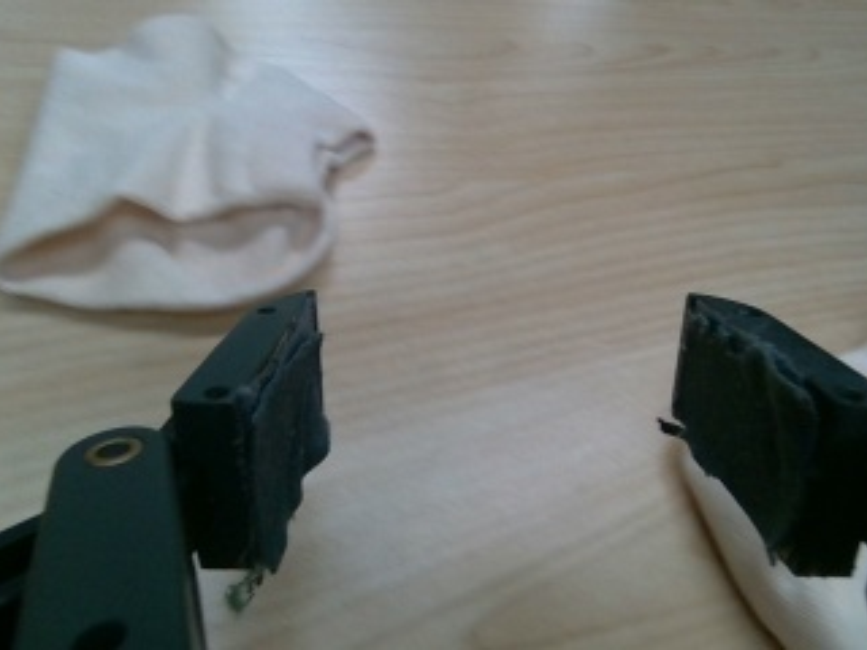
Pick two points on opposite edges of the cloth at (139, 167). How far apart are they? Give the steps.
Real span ≈ 8.4 cm
Endpoints: (34, 132), (334, 233)
Apparent span = √((334 − 34)² + (233 − 132)²) = 317 px
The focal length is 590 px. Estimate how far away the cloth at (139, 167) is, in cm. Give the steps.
Distance from the camera = focal length × real span ÷ apparent span = 590 × 8.4 ÷ 317 = 15.6 cm
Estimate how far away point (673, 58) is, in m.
0.302
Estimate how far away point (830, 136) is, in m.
0.285
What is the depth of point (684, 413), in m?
0.106
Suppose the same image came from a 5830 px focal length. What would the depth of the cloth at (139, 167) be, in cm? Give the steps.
Distance from the camera = focal length × real span ÷ apparent span = 5830 × 8.4 ÷ 317 = 154.5 cm
